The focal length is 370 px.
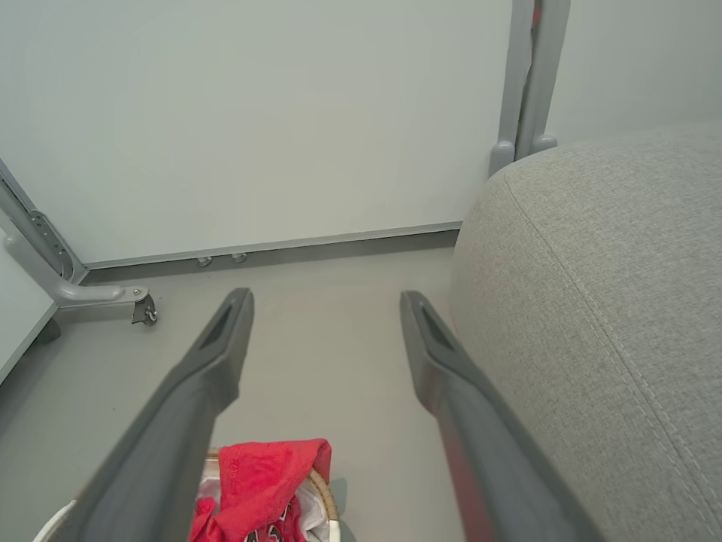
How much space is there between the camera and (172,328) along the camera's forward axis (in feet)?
2.42

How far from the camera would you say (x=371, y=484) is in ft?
1.63

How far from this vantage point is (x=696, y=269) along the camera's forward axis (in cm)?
25.4

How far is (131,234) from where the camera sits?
0.77 m

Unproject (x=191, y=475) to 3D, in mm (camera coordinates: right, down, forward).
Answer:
(-32, 38, 65)

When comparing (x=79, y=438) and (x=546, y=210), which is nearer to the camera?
(x=546, y=210)

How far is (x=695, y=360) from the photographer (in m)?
0.22

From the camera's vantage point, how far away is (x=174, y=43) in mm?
539

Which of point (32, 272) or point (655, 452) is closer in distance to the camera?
point (655, 452)

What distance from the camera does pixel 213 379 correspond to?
8.0 cm

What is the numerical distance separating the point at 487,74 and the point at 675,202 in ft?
1.32

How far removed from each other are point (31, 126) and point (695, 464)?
94.6cm

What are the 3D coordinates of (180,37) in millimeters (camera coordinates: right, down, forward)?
(-277, -363, 534)

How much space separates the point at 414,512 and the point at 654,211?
1.352ft

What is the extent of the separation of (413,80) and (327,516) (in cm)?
60.3

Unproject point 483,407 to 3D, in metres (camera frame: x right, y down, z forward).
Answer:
(0.023, 0.026, 0.074)

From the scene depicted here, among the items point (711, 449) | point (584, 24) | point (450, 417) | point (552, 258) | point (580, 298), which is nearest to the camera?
point (450, 417)

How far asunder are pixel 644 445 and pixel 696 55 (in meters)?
0.67

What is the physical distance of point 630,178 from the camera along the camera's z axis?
0.34 m

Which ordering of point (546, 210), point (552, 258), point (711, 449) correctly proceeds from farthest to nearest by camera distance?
point (546, 210) → point (552, 258) → point (711, 449)

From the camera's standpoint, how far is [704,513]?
181 mm

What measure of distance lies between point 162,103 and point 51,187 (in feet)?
1.10

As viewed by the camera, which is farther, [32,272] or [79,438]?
[32,272]
